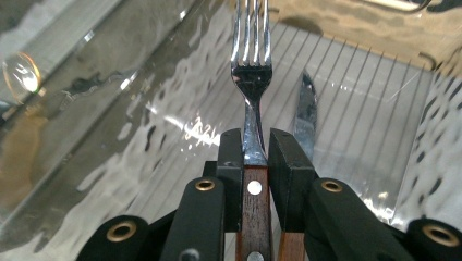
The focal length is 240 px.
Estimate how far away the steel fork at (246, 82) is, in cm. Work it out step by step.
Physical size ≈ 1.7 cm
Opposite edges: (234, 82), (269, 82)
Size in the image = 269 - 234 = 35 px
Depth = focal length × physical size / size in the image = 240 × 1.7 / 35 = 11.7 cm
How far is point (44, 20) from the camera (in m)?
0.23
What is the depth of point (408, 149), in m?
0.16
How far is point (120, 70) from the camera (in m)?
0.15
